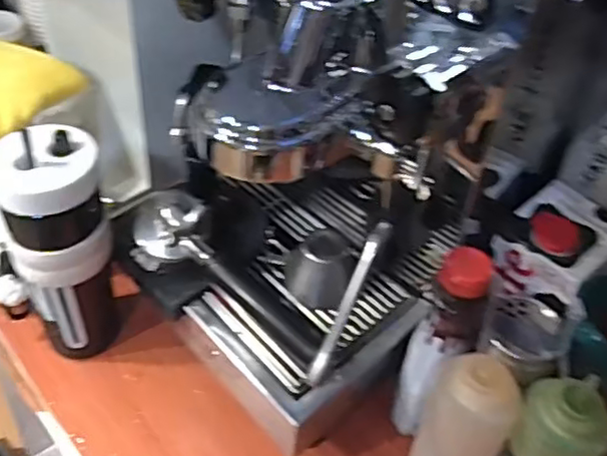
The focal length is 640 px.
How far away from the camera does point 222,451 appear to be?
58.6 cm

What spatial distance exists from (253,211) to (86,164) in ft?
0.602

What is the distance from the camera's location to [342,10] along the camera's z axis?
17.90 inches

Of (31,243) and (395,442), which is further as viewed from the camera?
(395,442)

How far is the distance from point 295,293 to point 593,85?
0.298 metres

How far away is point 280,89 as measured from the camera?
47.2cm

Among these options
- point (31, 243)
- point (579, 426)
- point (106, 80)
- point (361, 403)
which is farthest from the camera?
point (106, 80)

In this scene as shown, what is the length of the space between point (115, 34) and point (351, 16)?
0.260 m

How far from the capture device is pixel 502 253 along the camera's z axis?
554mm

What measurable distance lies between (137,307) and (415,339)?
0.924 feet

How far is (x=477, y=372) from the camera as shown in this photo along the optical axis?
1.560 ft

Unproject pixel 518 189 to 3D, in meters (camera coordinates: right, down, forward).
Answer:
(0.188, -0.035, 0.576)

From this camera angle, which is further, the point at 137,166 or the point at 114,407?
the point at 137,166

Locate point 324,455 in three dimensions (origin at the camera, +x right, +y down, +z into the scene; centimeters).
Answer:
(1.6, 19.7, 59.1)

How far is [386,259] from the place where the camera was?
607 millimetres

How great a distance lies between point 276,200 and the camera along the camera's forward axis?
648 millimetres

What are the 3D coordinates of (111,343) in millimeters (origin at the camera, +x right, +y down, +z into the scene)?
(-193, 114, 645)

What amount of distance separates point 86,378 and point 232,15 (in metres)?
0.372

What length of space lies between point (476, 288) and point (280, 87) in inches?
7.94

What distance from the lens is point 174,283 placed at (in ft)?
1.854

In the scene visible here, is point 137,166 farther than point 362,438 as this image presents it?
Yes

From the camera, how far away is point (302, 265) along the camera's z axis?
57.6 cm

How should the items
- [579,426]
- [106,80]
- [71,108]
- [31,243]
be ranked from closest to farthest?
1. [579,426]
2. [31,243]
3. [106,80]
4. [71,108]
